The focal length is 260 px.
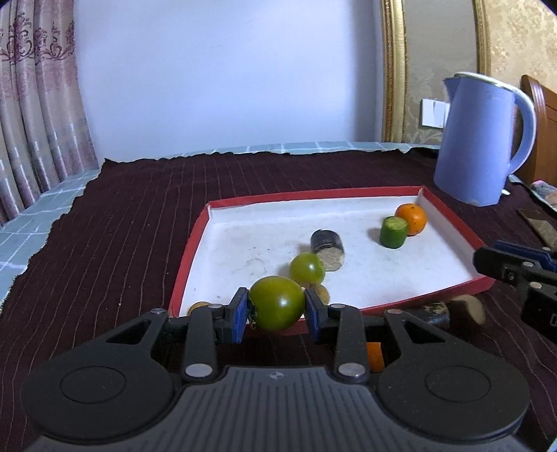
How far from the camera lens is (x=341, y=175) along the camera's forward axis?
0.470 metres

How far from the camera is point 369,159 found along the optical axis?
1.769 feet

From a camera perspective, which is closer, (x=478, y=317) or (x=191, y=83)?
(x=478, y=317)

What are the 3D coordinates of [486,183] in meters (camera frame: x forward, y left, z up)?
(0.342, -0.366, 0.084)

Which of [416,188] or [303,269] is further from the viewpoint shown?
[416,188]

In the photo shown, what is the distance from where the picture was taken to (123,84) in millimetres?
788

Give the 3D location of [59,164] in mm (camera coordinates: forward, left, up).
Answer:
(793, 922, 286)

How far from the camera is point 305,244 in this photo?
0.303 meters

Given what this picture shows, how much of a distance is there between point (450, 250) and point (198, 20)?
98.2 centimetres

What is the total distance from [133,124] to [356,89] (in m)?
0.864

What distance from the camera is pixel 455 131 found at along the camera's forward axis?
0.354 metres

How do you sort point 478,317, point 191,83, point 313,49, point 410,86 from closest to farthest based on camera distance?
point 478,317 → point 410,86 → point 313,49 → point 191,83

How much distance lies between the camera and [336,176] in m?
0.467

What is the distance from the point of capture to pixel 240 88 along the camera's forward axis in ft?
2.636

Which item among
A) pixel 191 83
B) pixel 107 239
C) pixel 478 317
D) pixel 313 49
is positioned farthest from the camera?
pixel 191 83

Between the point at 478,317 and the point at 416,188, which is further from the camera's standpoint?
the point at 416,188

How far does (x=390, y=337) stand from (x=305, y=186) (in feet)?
1.235

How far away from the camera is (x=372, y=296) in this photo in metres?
0.231

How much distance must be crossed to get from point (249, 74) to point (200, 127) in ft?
0.882

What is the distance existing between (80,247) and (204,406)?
399 mm

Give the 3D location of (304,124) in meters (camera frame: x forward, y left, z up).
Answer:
(0.861, -0.097, 0.374)

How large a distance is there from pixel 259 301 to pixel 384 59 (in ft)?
2.657

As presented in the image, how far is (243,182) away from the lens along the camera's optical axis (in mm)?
464
